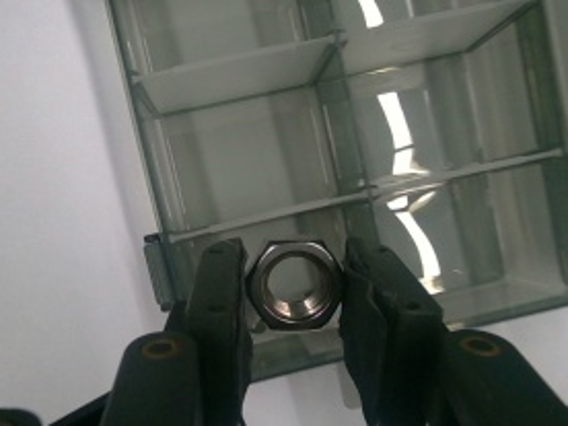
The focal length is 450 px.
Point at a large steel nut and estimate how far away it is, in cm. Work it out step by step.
Position in the image: (303, 313)
Edge pixels: (245, 286), (340, 286)
Apparent span = 340 - 245 = 95 px
Real span: about 1.8 cm
Distance from the camera = focal length * real span / apparent span = 450 * 1.8 / 95 = 8.5 cm
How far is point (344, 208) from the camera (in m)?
0.17
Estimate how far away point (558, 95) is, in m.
0.14
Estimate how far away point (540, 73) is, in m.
0.14
